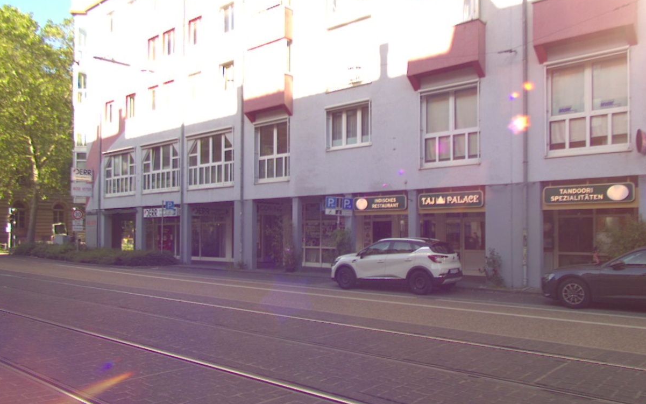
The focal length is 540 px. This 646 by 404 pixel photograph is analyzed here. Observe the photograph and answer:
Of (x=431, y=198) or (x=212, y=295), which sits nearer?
(x=212, y=295)

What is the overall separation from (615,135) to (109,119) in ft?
93.0

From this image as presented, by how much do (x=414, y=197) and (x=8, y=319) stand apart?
41.9ft

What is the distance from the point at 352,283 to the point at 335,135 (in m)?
6.93

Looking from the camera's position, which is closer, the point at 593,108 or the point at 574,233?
the point at 593,108

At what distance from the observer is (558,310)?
12.7 meters

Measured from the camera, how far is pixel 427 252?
15329 mm

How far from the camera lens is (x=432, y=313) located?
11.4 m

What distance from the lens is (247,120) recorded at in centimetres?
2429

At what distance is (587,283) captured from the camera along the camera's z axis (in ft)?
41.5

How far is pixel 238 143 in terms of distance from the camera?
24654 millimetres

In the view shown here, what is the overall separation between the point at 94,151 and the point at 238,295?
927 inches

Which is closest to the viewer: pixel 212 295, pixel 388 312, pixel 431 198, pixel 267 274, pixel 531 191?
pixel 388 312

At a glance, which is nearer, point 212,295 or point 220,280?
point 212,295

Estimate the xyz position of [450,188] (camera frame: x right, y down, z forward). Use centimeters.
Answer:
(412, -44, 1745)

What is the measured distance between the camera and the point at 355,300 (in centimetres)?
1374

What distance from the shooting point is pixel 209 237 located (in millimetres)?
41920

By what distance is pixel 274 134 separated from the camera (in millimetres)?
25797

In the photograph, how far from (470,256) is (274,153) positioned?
419 inches

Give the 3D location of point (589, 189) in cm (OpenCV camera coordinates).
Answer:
(728, -33, 1478)

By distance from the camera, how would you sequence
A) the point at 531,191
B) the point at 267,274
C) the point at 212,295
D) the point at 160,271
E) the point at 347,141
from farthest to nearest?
the point at 160,271 > the point at 267,274 > the point at 347,141 > the point at 531,191 > the point at 212,295

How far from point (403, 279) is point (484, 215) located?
5.89 metres

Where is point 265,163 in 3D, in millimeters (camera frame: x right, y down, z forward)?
(-2507, -1648, 23493)
